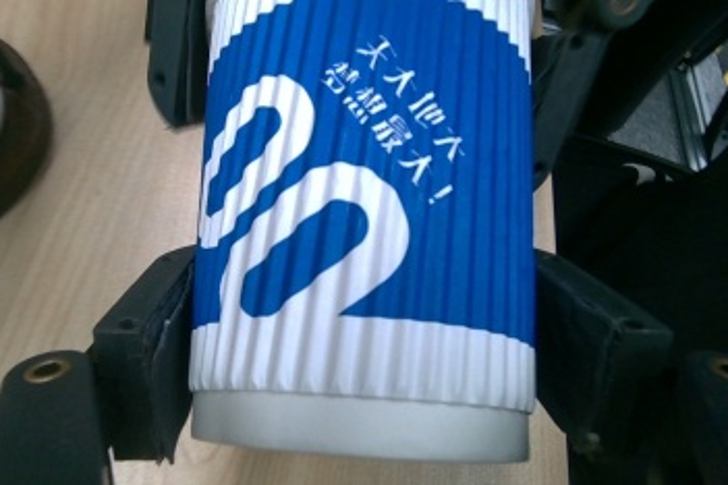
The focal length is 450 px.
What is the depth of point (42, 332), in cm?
15.3
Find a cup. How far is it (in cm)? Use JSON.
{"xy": [366, 239], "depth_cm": 5.6}
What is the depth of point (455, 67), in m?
0.060
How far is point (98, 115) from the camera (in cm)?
19.0
